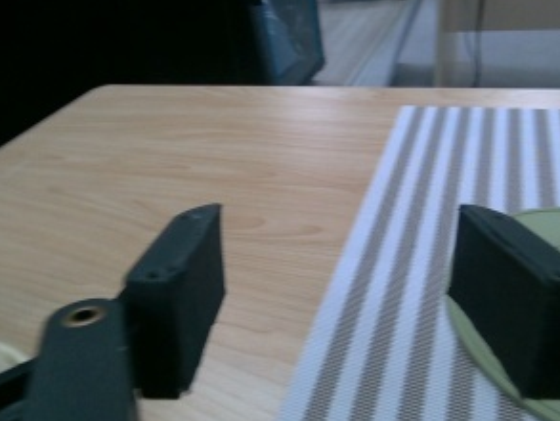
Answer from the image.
The vector from the placemat at 379,295 to pixel 295,209 has a length of 11 centimeters.
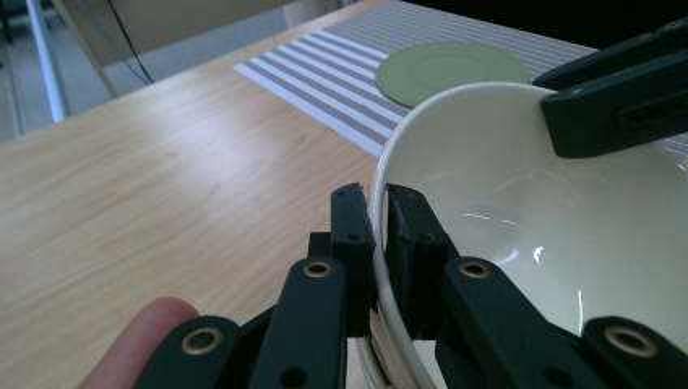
The vector from the top bowl at 521,185 to the plate at 450,73 has a length of 27 centimeters.
